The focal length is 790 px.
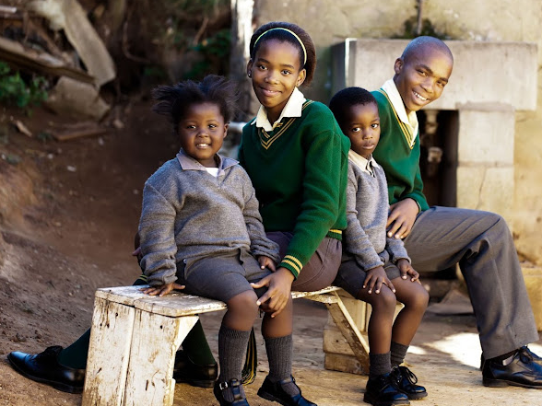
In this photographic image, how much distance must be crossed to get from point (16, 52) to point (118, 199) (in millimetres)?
1994

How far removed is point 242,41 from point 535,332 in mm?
3831

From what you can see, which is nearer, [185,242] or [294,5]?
[185,242]

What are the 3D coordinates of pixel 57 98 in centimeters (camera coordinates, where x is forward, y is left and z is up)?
(831, 225, 111)

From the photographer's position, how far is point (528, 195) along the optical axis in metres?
6.22

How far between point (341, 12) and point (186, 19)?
14.5 feet

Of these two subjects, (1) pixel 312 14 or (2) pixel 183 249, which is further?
(1) pixel 312 14

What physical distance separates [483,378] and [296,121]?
1.54 m

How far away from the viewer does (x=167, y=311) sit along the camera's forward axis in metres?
2.80

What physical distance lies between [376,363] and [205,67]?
639 cm

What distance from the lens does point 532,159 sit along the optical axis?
6197 mm

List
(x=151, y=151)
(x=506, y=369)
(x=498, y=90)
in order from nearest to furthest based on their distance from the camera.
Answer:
(x=506, y=369)
(x=498, y=90)
(x=151, y=151)

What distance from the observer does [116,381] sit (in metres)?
2.91

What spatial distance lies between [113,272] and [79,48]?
3.72 meters

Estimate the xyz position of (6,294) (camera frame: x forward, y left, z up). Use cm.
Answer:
(417, 140, -48)

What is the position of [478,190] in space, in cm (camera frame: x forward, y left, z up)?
(587, -153, 10)

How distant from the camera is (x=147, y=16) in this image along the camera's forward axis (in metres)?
9.75

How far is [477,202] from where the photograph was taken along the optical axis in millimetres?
5869

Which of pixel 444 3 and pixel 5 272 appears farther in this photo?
pixel 444 3

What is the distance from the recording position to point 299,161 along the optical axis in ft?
10.7

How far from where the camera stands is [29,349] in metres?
3.49

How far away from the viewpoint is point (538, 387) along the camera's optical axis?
3687mm

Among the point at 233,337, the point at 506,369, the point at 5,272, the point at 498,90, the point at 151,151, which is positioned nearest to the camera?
the point at 233,337
